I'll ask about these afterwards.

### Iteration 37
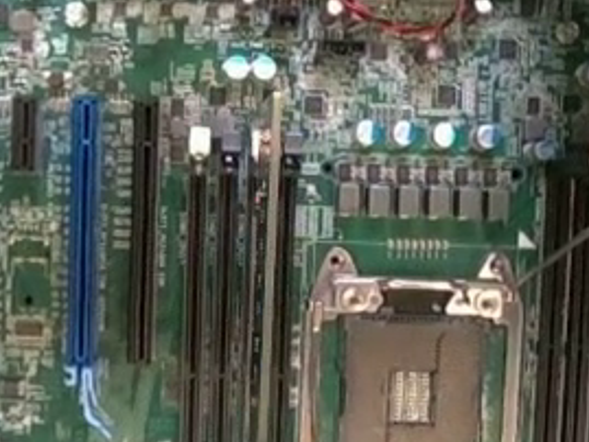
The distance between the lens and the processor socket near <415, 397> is 31 cm.

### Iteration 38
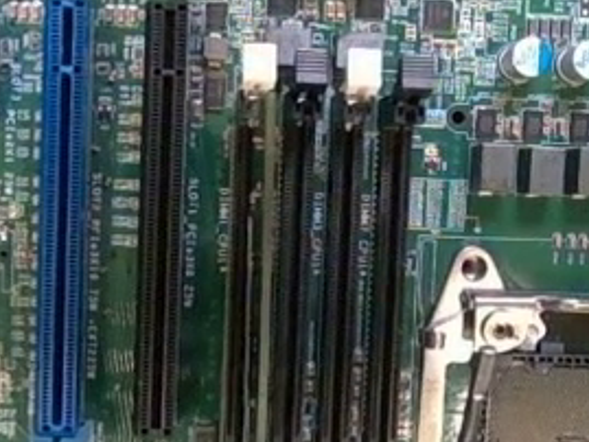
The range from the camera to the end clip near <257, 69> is 16 cm.
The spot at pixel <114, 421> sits 18 cm from the camera.
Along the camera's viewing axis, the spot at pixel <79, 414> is 17 cm out.
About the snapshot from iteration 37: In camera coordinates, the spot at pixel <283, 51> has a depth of 30 cm.
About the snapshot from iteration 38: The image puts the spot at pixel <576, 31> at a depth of 19 cm.
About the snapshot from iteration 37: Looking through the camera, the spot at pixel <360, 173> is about 30 cm away.
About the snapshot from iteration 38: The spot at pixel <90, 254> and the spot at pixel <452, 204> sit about 8 cm from each other.
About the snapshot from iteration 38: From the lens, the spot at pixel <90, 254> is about 18 cm away.
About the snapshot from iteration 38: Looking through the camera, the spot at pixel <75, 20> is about 17 cm away.
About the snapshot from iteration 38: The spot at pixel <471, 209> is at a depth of 19 cm.
